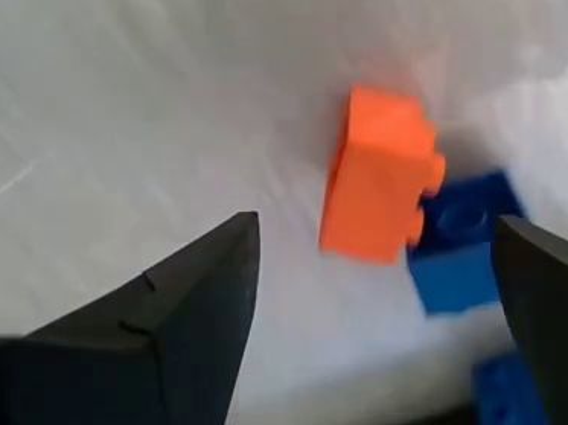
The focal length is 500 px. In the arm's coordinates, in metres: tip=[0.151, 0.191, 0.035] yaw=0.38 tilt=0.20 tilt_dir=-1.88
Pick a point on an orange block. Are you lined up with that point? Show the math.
Orange block: pixel (379, 174)
Where the gripper would land: (392, 151)
Offset right in the picture ≈ -0.002 m
Offset up in the picture ≈ 0.011 m (measured in the arm's xy plane; from this camera angle, the point appears below the landing spot)
Picture right, in the arm's axes = (cos(yaw), sin(yaw)) = (cos(0.38), sin(0.38)) = (0.929, 0.371)
Picture up, in the arm's axes = (-sin(yaw), cos(yaw)) = (-0.371, 0.929)
Move = offset right · picture right + offset up · picture up = -0.002 · (0.929, 0.371) + 0.011 · (-0.371, 0.929) = (-0.006, 0.009) m
Goal = tip + move = (0.151, 0.191) + (-0.006, 0.009) = (0.145, 0.200) m
Distance to move = √((-0.006)² + 0.009²) = 0.011 m
Lined up (within 0.02 m)? 0.011 < 0.02, so yes
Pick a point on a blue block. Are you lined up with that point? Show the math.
Blue block: pixel (460, 239)
Where the gripper would land: (392, 151)
Offset right in the picture ≈ 0.019 m
Offset up in the picture ≈ -0.012 m
Picture right, in the arm's axes = (cos(yaw), sin(yaw)) = (cos(0.38), sin(0.38)) = (0.929, 0.371)
Picture up, in the arm's axes = (-sin(yaw), cos(yaw)) = (-0.371, 0.929)
Move = offset right · picture right + offset up · picture up = 0.019 · (0.929, 0.371) + (-0.012) · (-0.371, 0.929) = (0.022, -0.004) m
Goal = tip + move = (0.151, 0.191) + (0.022, -0.004) = (0.173, 0.187) m
Distance to move = √(0.022² + (-0.004)²) = 0.022 m
Lined up (within 0.02 m)? 0.022 ≥ 0.02, so no
